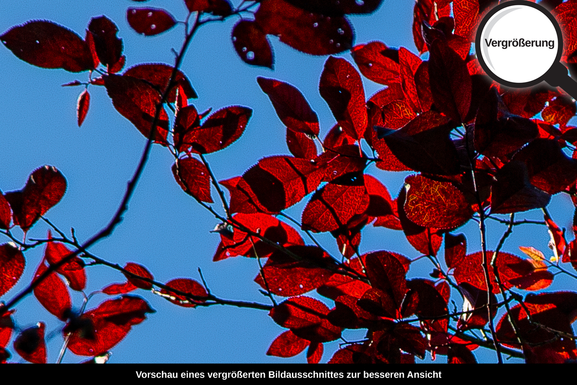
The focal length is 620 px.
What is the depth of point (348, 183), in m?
0.367
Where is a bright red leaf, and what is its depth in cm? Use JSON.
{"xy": [290, 106], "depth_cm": 36.9}
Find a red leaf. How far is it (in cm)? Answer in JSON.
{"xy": [507, 273], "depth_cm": 42.4}
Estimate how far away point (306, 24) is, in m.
0.299
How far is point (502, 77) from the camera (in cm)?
34.1
